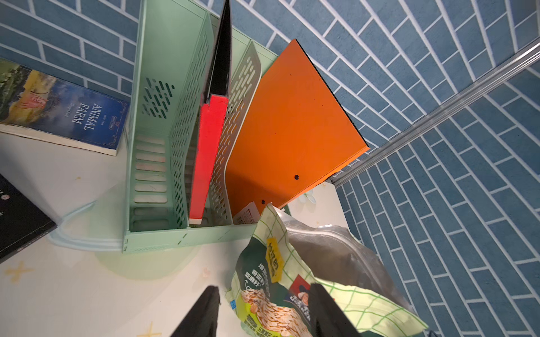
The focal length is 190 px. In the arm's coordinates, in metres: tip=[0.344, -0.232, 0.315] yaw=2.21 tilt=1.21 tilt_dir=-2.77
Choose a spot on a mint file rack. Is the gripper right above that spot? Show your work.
Mint file rack: at (177, 25)
Spot straight below the gripper: (151, 320)
Offset right in the image ≈ -0.119 m, after correcting for the viewing angle (in raw pixels, the point is right of the landing spot)
Offset up in the image ≈ 0.358 m
Image right, in the arm's axes = (cos(yaw), sin(yaw)) = (cos(2.21), sin(2.21)) = (-0.597, 0.803)
Image up, in the arm's axes = (-sin(yaw), cos(yaw)) = (-0.803, -0.597)
Move = offset right * image right + offset up * image up = -0.119 * (-0.597, 0.803) + 0.358 * (-0.803, -0.597) = (-0.216, -0.309) m
New position = tip + move = (0.344, -0.232) + (-0.216, -0.309) = (0.128, -0.541) m
Distance to move = sqrt((-0.216)^2 + (-0.309)^2) = 0.377 m
Lined up (within 0.02 m)? 0.377 >= 0.02, so no
